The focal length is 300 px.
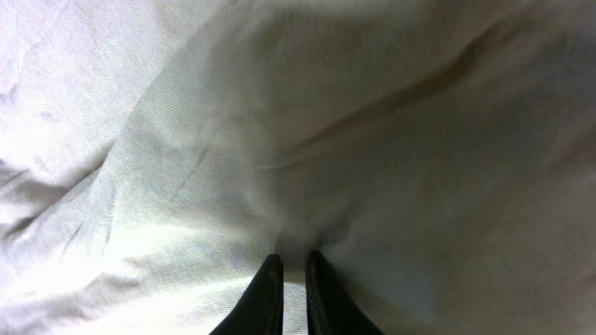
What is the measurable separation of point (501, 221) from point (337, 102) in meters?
0.048

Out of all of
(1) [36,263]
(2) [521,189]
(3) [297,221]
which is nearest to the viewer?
(2) [521,189]

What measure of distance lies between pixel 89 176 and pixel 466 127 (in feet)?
0.445

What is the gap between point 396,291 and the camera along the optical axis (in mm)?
84

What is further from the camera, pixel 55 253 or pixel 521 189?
pixel 55 253

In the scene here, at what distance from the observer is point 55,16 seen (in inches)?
4.43

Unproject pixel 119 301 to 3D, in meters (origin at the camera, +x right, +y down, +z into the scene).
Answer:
(-0.074, 0.057, 0.126)

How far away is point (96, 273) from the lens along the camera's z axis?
0.128m

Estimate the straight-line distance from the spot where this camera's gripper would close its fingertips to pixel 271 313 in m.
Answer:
0.034

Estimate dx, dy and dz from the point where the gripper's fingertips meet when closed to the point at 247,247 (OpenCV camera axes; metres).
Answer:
(-0.015, -0.009, 0.003)

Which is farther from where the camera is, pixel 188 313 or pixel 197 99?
pixel 188 313

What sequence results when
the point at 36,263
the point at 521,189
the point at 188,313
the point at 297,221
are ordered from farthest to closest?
the point at 36,263 → the point at 188,313 → the point at 297,221 → the point at 521,189

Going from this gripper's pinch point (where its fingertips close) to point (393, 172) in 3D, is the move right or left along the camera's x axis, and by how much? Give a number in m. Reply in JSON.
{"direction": "right", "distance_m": 0.025}

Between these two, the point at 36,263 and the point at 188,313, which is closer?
the point at 188,313

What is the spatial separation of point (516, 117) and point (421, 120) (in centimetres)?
1.9

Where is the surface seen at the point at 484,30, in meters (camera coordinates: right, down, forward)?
(0.039, -0.028, 0.062)

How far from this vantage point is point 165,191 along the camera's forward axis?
0.334ft

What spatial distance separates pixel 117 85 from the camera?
10.7cm

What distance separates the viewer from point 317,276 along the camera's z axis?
7.7cm

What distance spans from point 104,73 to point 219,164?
58 millimetres

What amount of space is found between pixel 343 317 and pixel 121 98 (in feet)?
0.334

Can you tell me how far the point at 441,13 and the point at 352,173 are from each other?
0.042 metres

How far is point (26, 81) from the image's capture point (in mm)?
129

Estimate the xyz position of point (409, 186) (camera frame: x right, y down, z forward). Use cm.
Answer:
(2.9, 0.5, 7.6)

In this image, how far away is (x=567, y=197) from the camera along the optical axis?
0.210 feet

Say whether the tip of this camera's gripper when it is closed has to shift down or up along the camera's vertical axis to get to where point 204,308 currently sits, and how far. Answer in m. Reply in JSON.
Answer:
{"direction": "down", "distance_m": 0.018}

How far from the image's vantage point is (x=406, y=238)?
7.9cm
